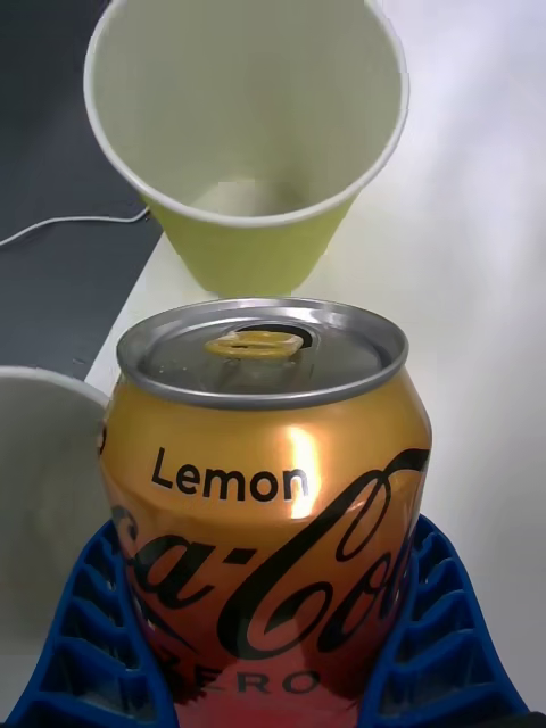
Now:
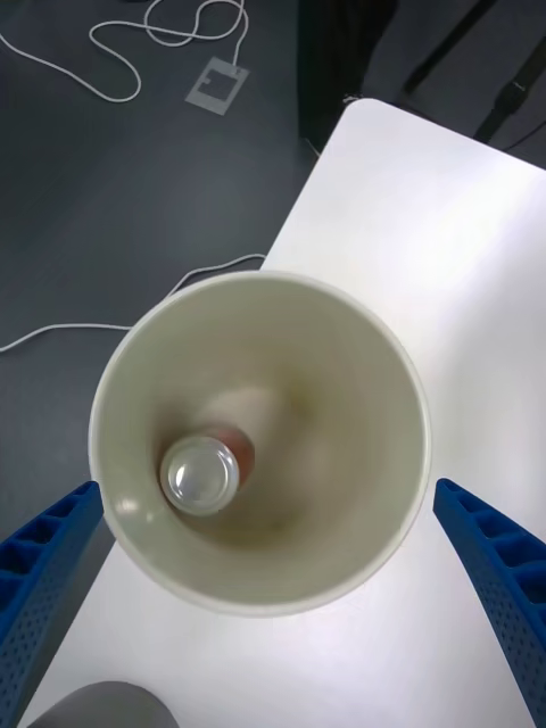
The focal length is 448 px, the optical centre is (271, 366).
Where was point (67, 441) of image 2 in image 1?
[72, 332]
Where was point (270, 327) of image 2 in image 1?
[256, 46]
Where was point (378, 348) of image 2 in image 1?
[359, 27]
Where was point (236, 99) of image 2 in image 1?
out of view
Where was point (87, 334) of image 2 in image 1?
[85, 230]
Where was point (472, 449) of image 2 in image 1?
[461, 239]
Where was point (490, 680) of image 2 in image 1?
[473, 435]
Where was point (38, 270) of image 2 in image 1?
[32, 167]
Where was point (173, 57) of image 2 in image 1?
out of view
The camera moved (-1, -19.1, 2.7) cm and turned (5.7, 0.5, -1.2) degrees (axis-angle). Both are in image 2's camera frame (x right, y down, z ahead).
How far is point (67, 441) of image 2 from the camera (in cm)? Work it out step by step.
Same point in image 1: (72, 332)
Lens distortion: small
Corrected for the turn = (72, 332) rotated by (-5.7, -0.5, 1.2) degrees = (68, 372)
Disparity in y = 372 - 441 = -69 px
Pixels from centre = 372 - 366 = 6 px
Depth = (focal length × move down - pixels from centre × move ahead) / disparity = (448 × (-19.1) - 6 × 2.7) / (-69) = (-8556.8 - 16.2) / (-69) = -8573 / (-69) = 124.2 cm
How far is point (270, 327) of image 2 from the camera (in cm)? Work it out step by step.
Same point in image 1: (256, 46)
Lens distortion: small
Corrected for the turn = (256, 46) rotated by (-5.7, -0.5, 1.2) degrees = (259, 109)
Disparity in y = 109 - 327 = -218 px
Pixels from centre = 109 - 366 = -257 px
Depth = (focal length × move down - pixels from centre × move ahead) / disparity = (448 × (-19.1) - (-257) × 2.7) / (-218) = (-8556.8 - (-693.9)) / (-218) = -7862.9 / (-218) = 36.1 cm
